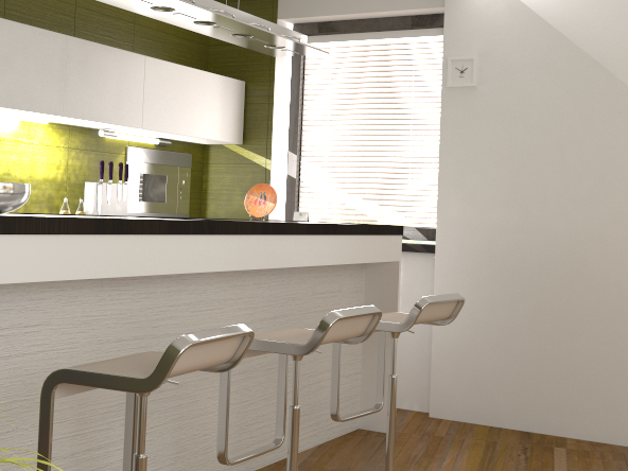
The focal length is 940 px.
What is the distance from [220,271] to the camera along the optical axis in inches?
144

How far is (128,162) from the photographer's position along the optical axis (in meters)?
5.88

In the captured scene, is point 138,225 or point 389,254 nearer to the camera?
point 138,225

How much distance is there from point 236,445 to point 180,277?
2.89ft

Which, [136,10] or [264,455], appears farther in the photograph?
[264,455]

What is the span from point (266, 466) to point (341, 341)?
1.18 meters

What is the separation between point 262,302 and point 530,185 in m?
1.88

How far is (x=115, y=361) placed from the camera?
2664mm

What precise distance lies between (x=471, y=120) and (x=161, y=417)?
8.94 ft

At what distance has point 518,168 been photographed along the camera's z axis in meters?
5.37

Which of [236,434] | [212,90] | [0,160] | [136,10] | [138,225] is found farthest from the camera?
[212,90]

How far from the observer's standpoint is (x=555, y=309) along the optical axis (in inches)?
207

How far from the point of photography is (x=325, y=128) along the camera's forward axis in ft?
20.8

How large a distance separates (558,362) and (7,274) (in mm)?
3432

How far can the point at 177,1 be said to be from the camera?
365 centimetres

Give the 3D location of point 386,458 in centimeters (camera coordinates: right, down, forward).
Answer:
(32, 97, 413)

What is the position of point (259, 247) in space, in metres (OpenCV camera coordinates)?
(-0.23, 0.05, 3.90)

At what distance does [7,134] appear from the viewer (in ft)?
16.5

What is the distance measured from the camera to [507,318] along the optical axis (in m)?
5.40

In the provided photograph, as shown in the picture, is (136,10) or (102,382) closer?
(102,382)

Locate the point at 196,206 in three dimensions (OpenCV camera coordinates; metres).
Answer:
(-0.81, -0.20, 6.54)

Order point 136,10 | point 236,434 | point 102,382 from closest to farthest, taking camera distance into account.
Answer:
point 102,382 < point 136,10 < point 236,434

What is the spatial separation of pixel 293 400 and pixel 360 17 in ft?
11.2
